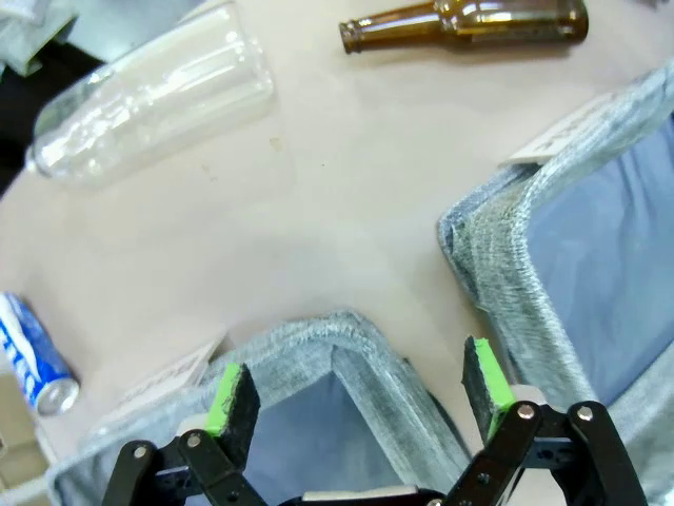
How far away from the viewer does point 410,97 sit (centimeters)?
27 centimeters
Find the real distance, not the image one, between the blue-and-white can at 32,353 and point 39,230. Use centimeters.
13 centimeters
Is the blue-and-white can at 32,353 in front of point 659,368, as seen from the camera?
nope
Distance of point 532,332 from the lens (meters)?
0.15 meters
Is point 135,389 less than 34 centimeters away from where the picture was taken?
yep
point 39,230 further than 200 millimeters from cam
yep
